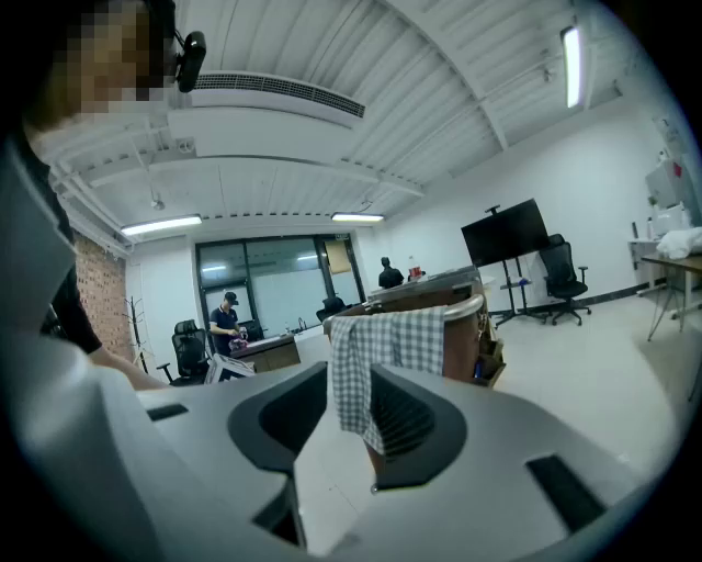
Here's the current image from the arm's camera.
Which lies at a shorter distance from the camera: the spot at pixel (296, 246) or the spot at pixel (261, 349)? Answer: The spot at pixel (261, 349)
From the camera's point of view, is the spot at pixel (259, 254) more than 4 metres away? Answer yes or no. Answer: No
How far away from the viewer does the spot at pixel (354, 333) sit (meters)? Answer: 0.38 metres
How far away from the viewer does the spot at pixel (306, 128) sit (meters)? Answer: 1.16 metres
